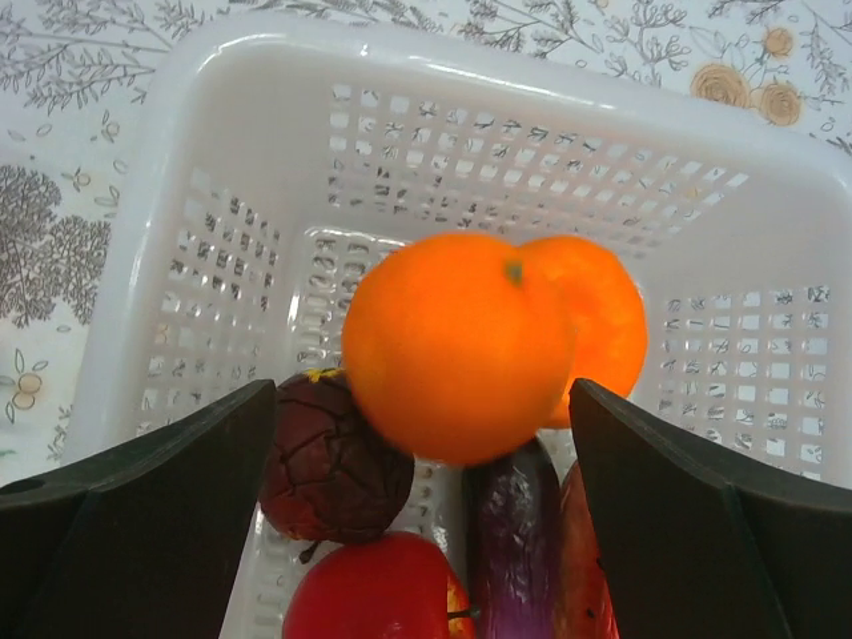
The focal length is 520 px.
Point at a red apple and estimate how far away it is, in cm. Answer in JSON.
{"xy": [373, 593], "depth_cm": 18.4}
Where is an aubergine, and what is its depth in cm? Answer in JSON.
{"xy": [513, 546], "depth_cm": 21.9}
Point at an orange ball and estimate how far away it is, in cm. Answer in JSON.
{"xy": [459, 348], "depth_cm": 15.7}
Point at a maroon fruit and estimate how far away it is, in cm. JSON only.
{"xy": [333, 466], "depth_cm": 19.0}
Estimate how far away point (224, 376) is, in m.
0.212
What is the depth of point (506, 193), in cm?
23.3
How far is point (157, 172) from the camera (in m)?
0.153
